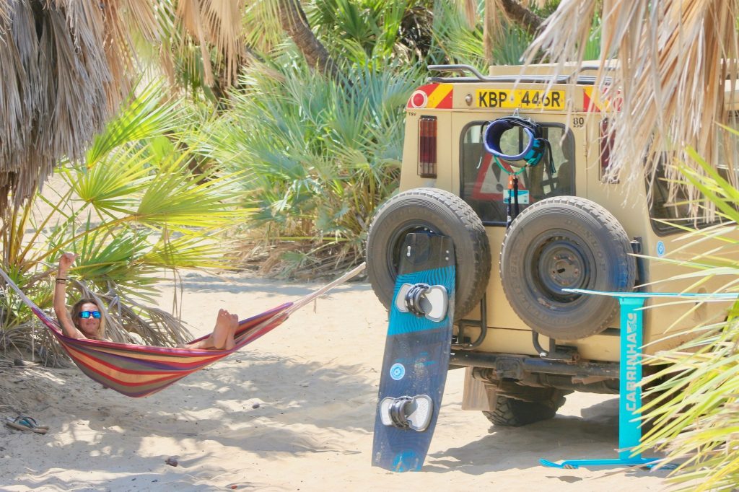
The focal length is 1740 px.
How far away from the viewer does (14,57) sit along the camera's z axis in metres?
10.8

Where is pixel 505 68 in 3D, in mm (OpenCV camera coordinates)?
(954, -1248, 12234)

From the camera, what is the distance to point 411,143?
11.4 m

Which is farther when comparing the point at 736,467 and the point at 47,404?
the point at 47,404

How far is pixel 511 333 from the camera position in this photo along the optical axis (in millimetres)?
10703

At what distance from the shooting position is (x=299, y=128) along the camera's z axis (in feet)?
76.7

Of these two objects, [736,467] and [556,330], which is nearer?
[736,467]

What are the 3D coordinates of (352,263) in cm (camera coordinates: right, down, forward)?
(-24, 25, 2425)

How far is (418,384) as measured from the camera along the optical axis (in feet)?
34.7

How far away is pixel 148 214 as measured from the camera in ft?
43.6

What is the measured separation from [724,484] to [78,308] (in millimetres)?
8165

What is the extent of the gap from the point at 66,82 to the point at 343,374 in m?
5.35

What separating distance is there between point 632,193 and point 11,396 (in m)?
4.86

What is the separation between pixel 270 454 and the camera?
11609 mm

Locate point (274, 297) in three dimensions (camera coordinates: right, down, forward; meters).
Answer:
(-1.20, 0.65, 21.97)

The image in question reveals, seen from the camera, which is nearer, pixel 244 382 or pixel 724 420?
pixel 724 420

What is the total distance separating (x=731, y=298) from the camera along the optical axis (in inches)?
202

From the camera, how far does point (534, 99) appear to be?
34.4 feet

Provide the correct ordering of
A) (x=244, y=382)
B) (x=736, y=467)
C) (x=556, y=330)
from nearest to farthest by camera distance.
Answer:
(x=736, y=467)
(x=556, y=330)
(x=244, y=382)

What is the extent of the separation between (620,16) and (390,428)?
18.6 feet

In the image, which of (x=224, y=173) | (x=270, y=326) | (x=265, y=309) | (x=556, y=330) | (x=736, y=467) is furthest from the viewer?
(x=224, y=173)

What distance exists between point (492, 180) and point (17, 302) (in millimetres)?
4675

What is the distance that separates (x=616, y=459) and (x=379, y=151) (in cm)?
1334
